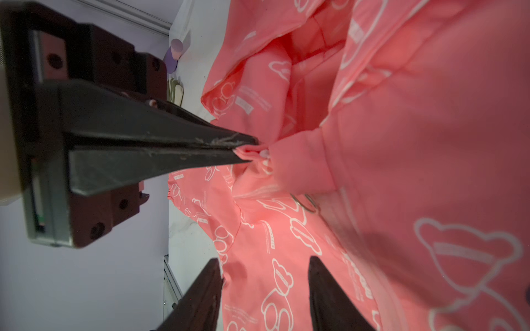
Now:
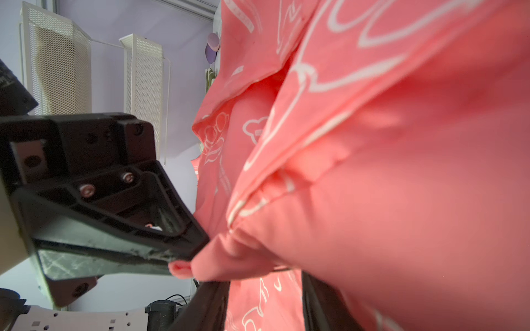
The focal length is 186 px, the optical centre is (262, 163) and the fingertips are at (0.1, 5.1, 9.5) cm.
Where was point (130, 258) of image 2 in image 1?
[193, 148]
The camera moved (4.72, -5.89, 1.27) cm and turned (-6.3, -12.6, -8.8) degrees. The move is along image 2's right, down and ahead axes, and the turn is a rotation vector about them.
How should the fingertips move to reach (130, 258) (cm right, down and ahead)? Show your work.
Match in image 1: (193, 148)
Lens distortion: small
Without the rotation = (193, 148) rotated by (6.3, 12.6, 8.8) degrees = (240, 121)
Disparity in y = 121 - 258 = -137 px
Pixels from centre = 121 - 163 = -42 px
Depth = (focal length * move down - pixels from centre * move ahead) / disparity = (186 * (-5.89) - (-42) * 1.27) / (-137) = (-1095.54 - (-53.34)) / (-137) = -1042.2 / (-137) = 7.6 cm
Right of the camera: about -5.4 cm
Down from the camera: about 3.6 cm
Offset = (right, down, depth) - fingertips = (-5.4, 3.6, 7.6) - (0.1, 5.1, 9.5) = (-5.5, -1.5, -1.9) cm
Between the fingers? no
